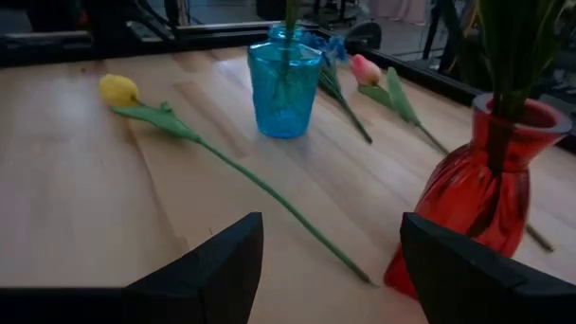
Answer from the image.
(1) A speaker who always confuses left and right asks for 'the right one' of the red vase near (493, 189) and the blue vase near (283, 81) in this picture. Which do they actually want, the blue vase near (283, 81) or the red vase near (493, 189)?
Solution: the blue vase
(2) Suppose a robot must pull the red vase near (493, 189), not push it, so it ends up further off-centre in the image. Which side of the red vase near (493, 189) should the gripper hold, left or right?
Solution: right
